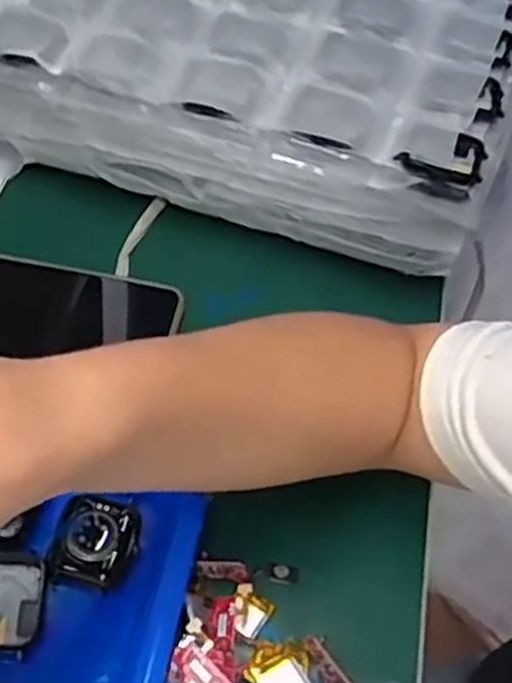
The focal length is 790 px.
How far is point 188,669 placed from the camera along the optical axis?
314 mm

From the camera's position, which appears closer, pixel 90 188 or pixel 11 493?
pixel 11 493

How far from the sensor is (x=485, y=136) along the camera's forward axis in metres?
0.466

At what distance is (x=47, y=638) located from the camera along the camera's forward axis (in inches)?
12.72

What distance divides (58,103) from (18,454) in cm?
34.1

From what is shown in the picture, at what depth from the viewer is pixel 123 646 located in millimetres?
324

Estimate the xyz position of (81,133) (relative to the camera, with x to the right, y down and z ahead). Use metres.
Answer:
(-0.105, -0.124, 0.481)

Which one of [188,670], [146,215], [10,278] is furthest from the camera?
[146,215]

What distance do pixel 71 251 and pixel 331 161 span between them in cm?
19.4

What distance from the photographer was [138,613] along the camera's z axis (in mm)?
331

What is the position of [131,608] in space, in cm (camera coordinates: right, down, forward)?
(-5.4, 11.6, 33.2)

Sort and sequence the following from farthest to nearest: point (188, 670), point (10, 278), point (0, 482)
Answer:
point (10, 278) → point (188, 670) → point (0, 482)

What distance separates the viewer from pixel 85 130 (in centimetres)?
47.8

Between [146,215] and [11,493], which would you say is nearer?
[11,493]

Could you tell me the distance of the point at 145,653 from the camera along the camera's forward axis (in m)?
0.323

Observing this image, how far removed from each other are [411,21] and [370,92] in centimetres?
6.7

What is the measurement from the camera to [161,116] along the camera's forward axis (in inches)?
18.25

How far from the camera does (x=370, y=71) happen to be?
47.9 centimetres

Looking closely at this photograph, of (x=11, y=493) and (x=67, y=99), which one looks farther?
(x=67, y=99)

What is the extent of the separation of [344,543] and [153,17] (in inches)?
13.37

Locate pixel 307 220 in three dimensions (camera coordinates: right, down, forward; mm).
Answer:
(29, -69, 473)

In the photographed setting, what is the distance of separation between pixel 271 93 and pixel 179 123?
5.4 centimetres

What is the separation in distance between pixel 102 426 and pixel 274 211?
29.0 cm
